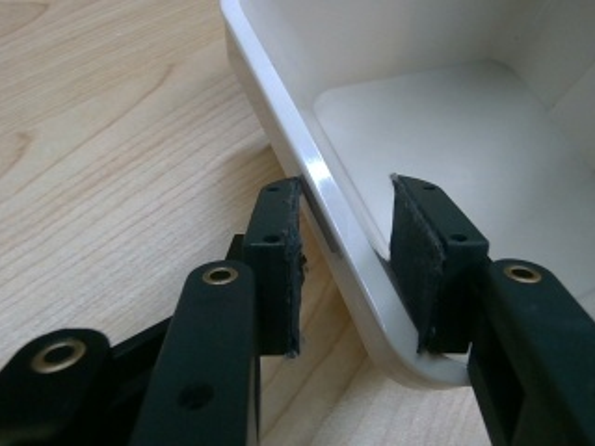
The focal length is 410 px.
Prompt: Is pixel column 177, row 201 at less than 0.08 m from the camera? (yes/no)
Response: No

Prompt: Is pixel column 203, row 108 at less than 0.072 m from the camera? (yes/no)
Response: No

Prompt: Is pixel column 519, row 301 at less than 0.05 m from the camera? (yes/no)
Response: No

